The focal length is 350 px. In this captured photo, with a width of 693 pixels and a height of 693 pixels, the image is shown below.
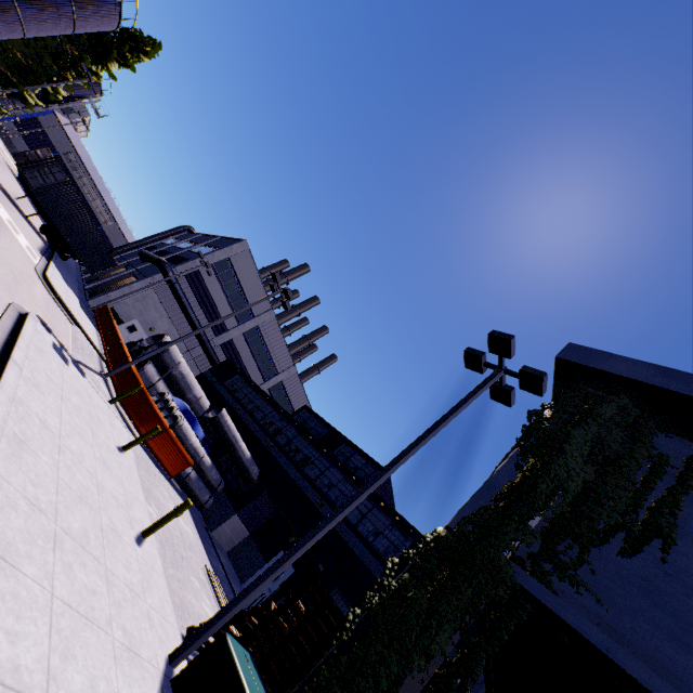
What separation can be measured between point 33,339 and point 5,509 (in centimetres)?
675

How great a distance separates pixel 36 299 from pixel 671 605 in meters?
19.7

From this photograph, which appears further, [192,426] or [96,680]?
[192,426]

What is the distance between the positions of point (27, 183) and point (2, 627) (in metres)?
29.8

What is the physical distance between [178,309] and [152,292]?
2688 mm

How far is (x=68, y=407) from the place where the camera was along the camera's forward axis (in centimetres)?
862

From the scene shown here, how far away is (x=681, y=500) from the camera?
6230 millimetres

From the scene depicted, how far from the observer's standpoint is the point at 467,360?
1087 centimetres

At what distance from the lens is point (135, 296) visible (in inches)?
1238

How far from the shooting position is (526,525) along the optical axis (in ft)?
20.0

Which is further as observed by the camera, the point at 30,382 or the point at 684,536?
the point at 30,382

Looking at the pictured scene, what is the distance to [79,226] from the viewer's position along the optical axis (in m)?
27.5

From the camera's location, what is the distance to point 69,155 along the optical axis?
198ft

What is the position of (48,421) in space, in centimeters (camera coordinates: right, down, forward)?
(-598, 151, 695)

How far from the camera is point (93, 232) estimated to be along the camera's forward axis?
1131 inches

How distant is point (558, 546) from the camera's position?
20.2 ft

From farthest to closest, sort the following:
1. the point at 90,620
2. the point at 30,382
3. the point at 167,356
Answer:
the point at 167,356 → the point at 30,382 → the point at 90,620

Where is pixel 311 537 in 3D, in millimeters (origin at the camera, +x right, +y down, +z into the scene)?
(-717, 3895, 7062)

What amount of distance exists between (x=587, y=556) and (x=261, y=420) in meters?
22.7

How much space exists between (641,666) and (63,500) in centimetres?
859

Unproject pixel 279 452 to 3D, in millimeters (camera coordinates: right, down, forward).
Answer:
(-4327, 6860, 22516)

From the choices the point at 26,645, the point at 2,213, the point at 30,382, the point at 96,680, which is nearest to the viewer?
the point at 26,645
